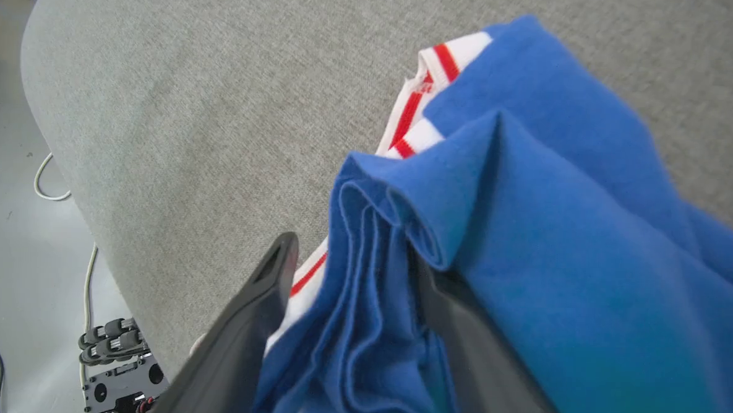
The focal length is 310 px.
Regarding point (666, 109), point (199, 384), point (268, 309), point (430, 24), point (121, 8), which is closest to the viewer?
point (199, 384)

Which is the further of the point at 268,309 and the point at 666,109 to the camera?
the point at 666,109

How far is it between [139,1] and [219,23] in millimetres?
85

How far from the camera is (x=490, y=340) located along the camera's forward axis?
2.65 inches

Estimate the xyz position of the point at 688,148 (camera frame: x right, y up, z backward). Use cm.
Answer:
(10.4, 1.9, -9.6)

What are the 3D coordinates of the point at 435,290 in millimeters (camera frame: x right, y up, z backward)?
(18, -22, -81)

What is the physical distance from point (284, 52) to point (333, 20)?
0.095 ft

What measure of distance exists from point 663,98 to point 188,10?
9.44 inches

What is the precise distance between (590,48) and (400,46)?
0.238ft

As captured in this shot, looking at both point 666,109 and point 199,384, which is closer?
point 199,384

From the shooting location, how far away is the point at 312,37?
15.0cm

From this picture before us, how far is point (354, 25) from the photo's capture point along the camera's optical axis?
144 millimetres

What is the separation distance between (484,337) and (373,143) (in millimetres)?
88

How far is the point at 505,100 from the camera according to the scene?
9.7 centimetres

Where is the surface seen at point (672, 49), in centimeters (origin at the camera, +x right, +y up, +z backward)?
(10.6, 5.4, -10.1)

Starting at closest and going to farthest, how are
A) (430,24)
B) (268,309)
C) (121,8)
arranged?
(268,309) < (430,24) < (121,8)

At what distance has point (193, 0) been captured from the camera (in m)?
0.18

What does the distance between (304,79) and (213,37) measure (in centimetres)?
7.2

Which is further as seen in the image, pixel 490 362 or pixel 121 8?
pixel 121 8

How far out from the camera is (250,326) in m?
0.07

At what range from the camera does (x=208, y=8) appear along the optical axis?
17.5 cm

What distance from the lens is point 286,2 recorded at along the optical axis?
0.16 meters

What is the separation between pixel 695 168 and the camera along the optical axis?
9.5 cm
